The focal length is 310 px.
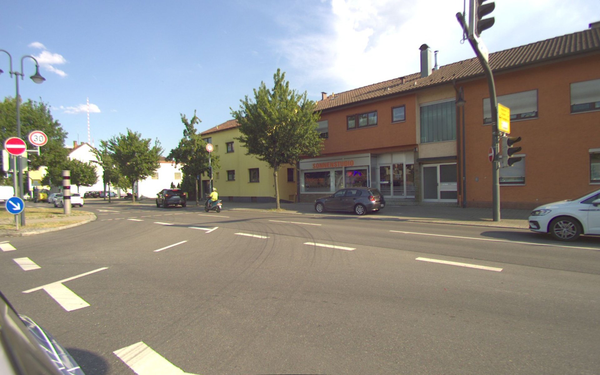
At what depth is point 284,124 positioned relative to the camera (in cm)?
1837

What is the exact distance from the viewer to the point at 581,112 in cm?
1384

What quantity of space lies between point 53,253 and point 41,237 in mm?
4170

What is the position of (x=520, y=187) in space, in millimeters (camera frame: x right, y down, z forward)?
(11120, 79, 15400)

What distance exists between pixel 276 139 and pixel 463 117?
1061 centimetres

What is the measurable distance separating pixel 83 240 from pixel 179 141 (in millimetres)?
18195

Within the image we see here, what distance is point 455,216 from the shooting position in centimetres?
1498

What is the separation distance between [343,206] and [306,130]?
521cm

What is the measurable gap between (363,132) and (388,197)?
4.55 m

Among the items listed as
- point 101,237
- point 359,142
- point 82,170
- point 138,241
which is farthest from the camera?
point 82,170

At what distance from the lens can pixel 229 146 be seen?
105 feet

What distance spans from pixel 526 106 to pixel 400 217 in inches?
319

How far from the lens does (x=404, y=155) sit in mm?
20378

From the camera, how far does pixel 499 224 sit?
40.1ft

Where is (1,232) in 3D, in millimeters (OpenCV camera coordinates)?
(-10272, 1576, 10879)

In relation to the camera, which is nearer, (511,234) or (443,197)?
(511,234)

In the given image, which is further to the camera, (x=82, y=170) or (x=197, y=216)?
(x=82, y=170)

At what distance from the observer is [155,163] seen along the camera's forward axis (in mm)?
36782

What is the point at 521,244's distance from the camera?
8.07 m

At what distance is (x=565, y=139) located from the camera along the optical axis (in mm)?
14219

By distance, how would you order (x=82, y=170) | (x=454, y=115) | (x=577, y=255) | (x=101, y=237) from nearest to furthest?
(x=577, y=255)
(x=101, y=237)
(x=454, y=115)
(x=82, y=170)

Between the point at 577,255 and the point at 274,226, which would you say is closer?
the point at 577,255

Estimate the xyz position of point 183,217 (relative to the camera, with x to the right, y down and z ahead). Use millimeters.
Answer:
(-6705, 1769, 18653)
